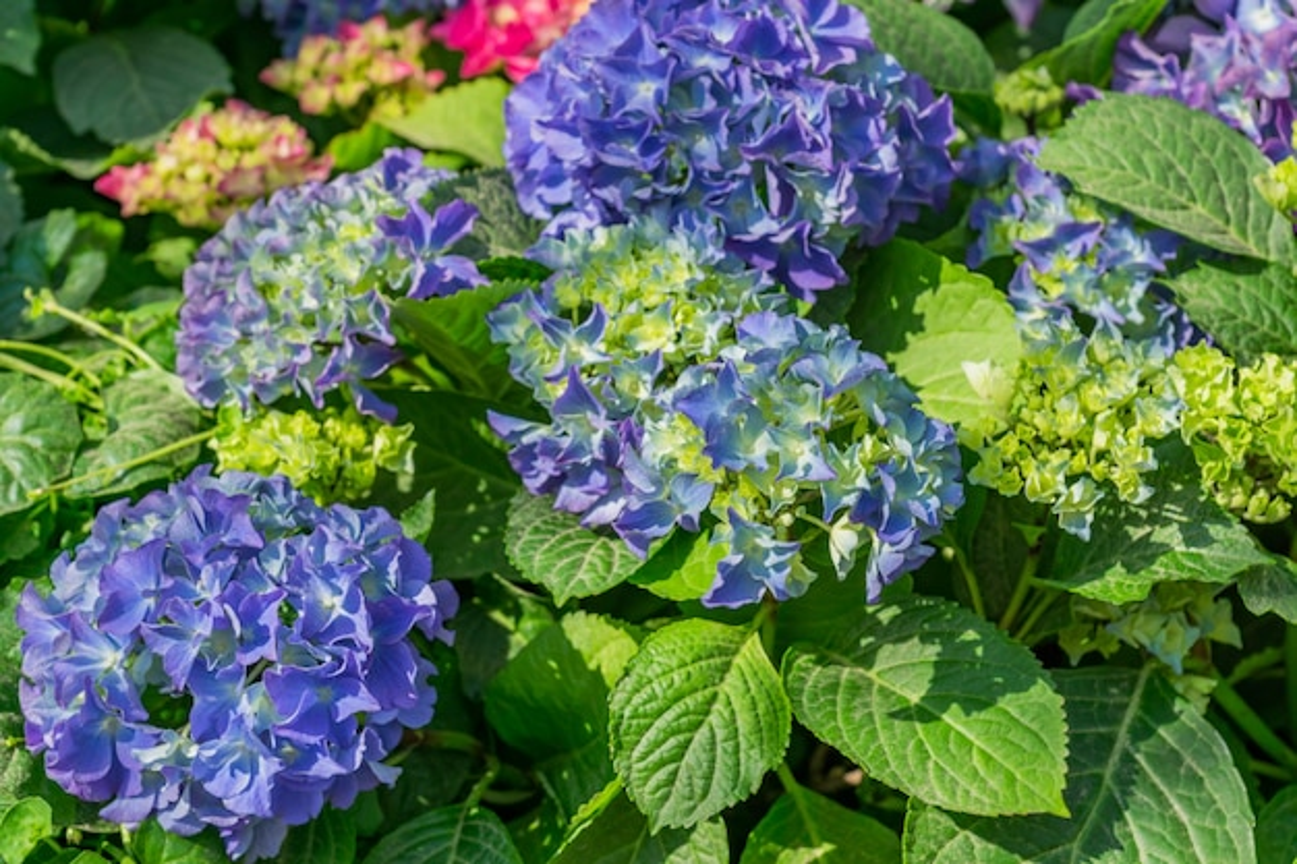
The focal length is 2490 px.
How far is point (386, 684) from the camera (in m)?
0.894
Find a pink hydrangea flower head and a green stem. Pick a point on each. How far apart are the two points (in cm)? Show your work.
Pink hydrangea flower head: pixel (216, 166), depth ≈ 117.1 cm
Green stem: pixel (129, 463), depth ≈ 100.0 cm
Difference in the image plane ≈ 13.7 cm
Depth difference = 117.1 - 100.0 = 17.1 cm
Total distance = √(difference in the image plane² + depth difference²) = √(13.7² + 17.1²) = 21.9 cm
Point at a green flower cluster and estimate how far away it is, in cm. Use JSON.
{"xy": [1078, 423], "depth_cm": 90.0}
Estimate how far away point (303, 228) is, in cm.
102.2
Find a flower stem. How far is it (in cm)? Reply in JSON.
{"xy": [90, 326], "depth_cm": 106.8}
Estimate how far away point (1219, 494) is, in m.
0.923
